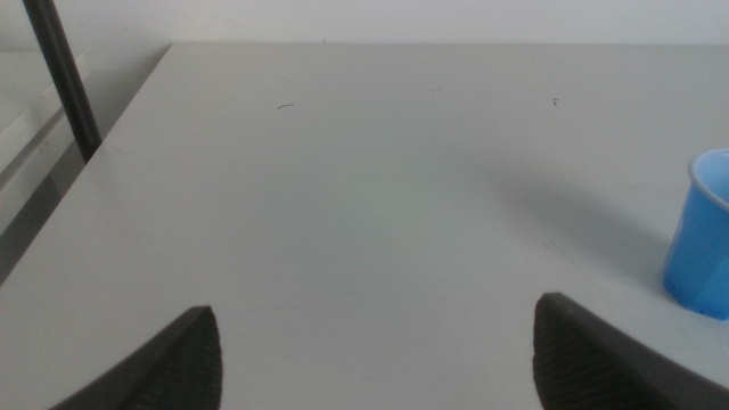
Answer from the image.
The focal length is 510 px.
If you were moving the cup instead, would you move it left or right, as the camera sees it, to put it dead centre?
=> left
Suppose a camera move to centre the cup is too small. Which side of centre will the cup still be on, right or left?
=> right
